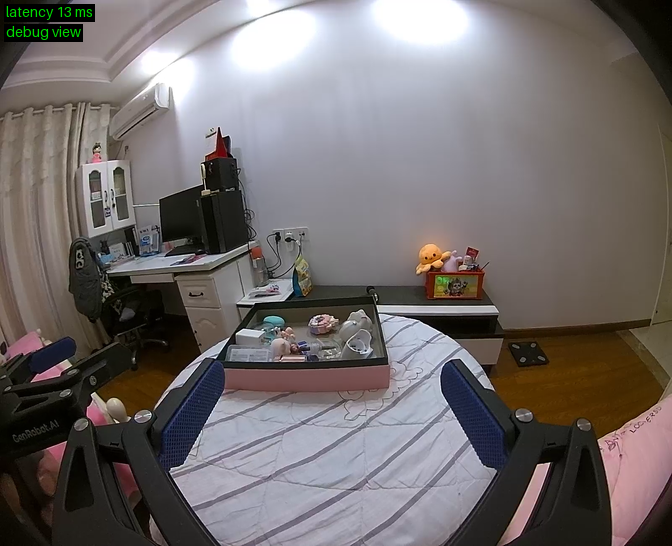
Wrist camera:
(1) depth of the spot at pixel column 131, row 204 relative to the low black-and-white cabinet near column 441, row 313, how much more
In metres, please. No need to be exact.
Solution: 0.7 meters
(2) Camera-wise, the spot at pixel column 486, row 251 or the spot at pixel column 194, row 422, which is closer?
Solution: The spot at pixel column 194, row 422
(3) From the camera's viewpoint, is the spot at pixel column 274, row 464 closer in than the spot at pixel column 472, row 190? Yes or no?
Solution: Yes
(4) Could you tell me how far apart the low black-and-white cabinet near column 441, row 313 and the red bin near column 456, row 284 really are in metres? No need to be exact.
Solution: 0.2 meters
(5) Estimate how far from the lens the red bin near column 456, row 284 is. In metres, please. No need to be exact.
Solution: 1.3 meters
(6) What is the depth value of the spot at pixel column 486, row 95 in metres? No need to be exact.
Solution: 1.0 meters
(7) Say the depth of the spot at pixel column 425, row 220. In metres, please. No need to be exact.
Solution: 1.4 meters
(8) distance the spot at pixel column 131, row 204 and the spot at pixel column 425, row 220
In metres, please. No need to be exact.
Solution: 2.6 meters
